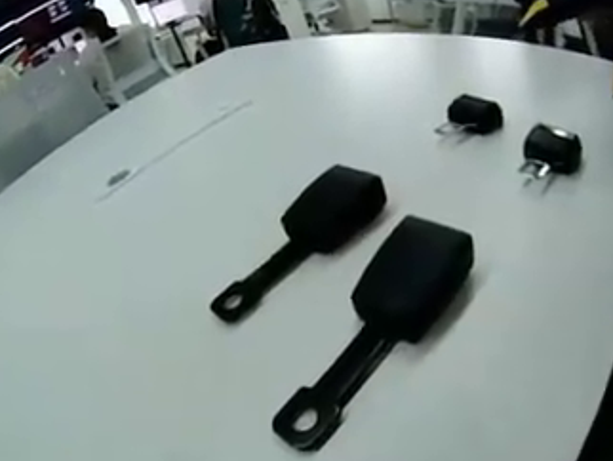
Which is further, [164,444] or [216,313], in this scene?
[216,313]

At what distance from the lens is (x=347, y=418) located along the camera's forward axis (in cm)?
19.0

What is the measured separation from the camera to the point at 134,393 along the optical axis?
0.766 feet

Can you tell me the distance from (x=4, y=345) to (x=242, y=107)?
0.486 meters

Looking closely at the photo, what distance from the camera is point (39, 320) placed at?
0.329 meters

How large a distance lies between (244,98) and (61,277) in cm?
43.0

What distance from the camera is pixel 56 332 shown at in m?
0.307

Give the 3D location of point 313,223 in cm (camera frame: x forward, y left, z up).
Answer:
(28.7, -0.5, 0.5)

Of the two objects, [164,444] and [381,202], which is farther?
[381,202]

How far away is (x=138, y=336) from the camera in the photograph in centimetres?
27.5

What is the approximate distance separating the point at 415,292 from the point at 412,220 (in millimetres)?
57

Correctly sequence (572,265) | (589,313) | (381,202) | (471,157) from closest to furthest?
(589,313) < (572,265) < (381,202) < (471,157)

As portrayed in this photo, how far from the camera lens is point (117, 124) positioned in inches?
33.46

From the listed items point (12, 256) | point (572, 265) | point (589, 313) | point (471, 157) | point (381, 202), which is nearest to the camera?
point (589, 313)

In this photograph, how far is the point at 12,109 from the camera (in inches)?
35.61

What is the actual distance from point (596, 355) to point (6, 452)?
16.02 inches

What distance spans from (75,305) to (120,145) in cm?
44.5

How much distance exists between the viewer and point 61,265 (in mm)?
401

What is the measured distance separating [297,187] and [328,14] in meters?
4.245

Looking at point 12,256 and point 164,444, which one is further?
point 12,256

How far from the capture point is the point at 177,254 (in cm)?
34.5

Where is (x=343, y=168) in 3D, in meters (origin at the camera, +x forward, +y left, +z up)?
(0.321, -0.030, 0.050)

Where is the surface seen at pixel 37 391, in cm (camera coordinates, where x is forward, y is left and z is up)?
(25.4, 21.7, -12.4)
